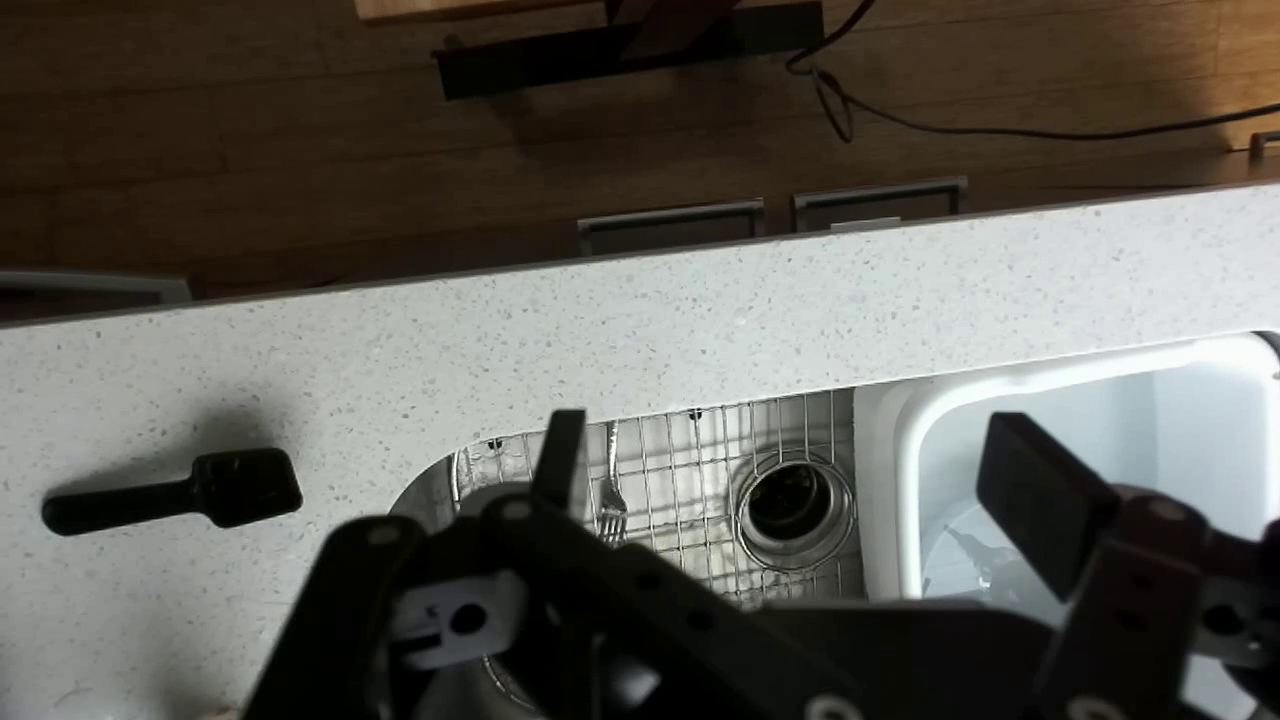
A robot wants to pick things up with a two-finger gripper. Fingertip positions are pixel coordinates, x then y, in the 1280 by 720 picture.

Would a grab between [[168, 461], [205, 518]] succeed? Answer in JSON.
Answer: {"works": true}

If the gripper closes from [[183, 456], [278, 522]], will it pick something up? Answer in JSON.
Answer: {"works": true}

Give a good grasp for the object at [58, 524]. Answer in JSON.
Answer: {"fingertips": [[165, 459], [194, 522]]}

